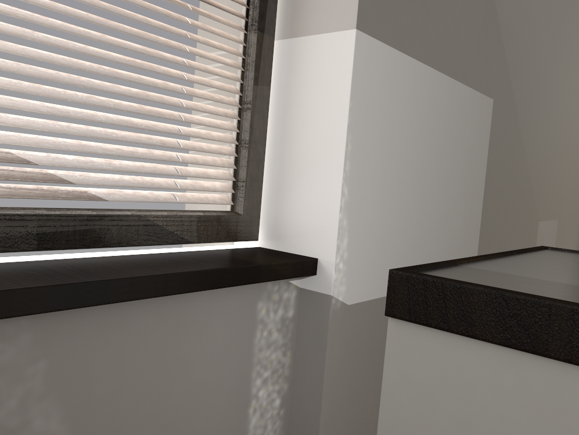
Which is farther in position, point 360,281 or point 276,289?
point 360,281

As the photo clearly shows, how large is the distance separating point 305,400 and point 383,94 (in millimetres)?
916

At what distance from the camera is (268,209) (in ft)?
5.15

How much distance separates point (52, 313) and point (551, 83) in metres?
2.88

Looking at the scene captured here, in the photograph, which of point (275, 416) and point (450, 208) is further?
point (450, 208)

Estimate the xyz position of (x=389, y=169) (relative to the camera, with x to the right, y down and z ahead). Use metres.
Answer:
(0.31, -0.15, 1.59)

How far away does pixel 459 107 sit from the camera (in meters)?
1.94

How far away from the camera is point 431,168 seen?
181 centimetres

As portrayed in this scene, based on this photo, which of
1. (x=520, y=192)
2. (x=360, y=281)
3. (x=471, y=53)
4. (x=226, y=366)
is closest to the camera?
(x=226, y=366)

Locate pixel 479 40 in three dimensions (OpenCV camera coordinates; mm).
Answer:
(751, -697, 2026)

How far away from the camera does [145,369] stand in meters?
1.10

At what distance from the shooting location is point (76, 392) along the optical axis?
3.23ft

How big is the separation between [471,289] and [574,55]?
3.31m

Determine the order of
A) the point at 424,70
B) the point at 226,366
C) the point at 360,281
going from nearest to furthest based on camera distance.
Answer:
the point at 226,366 < the point at 360,281 < the point at 424,70

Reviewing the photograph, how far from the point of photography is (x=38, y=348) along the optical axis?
92 centimetres

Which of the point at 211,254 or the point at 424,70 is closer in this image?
the point at 211,254

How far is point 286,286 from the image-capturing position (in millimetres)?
1438

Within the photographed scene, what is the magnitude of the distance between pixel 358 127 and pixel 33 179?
32.4 inches

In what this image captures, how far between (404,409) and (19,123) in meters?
0.91

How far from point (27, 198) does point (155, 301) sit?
1.10 ft

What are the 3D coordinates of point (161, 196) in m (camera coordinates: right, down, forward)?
(-0.33, -0.05, 1.32)

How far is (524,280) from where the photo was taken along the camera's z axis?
608 millimetres

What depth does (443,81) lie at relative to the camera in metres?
1.81
